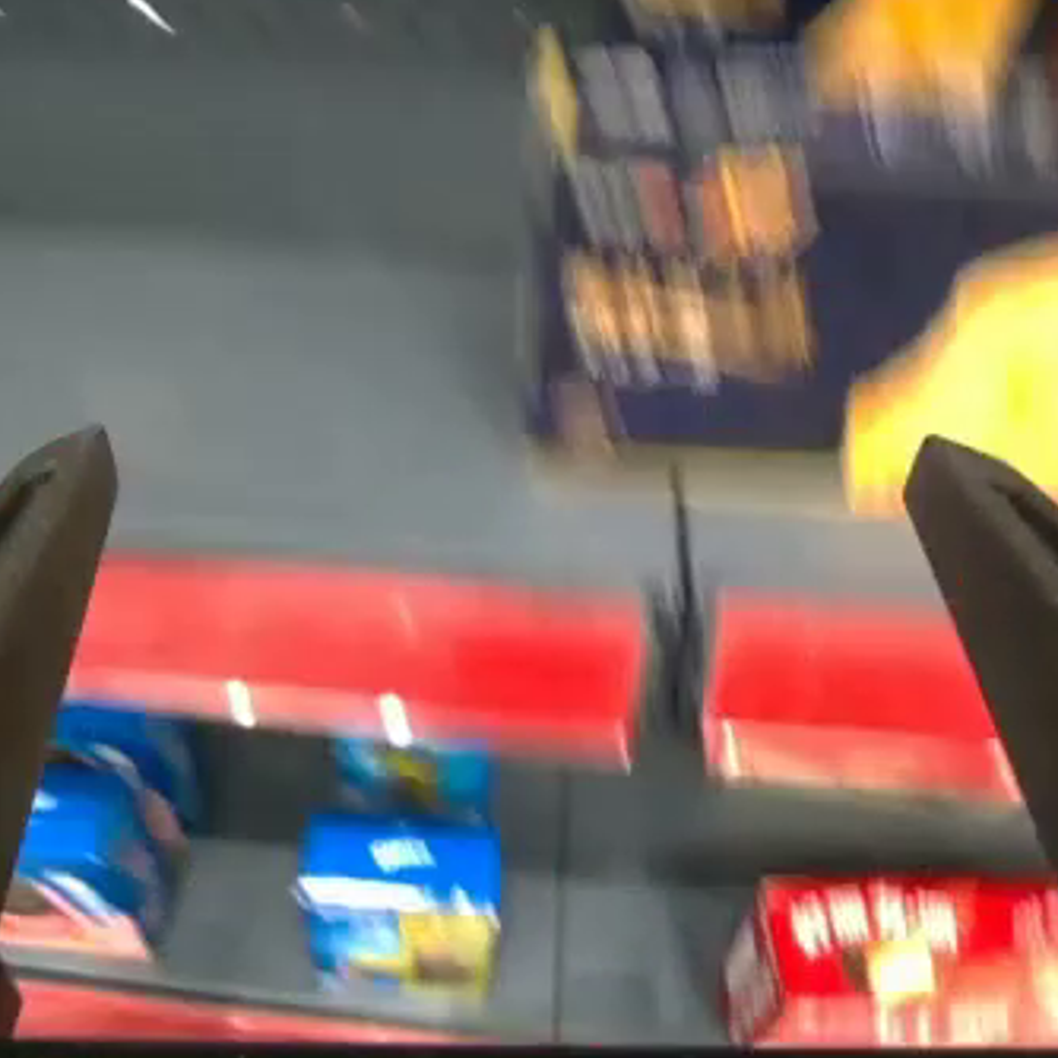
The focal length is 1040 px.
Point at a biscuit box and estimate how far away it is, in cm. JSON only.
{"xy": [397, 888], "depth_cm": 48.8}
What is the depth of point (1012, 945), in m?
0.488
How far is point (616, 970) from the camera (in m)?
0.576
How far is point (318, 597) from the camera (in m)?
0.271
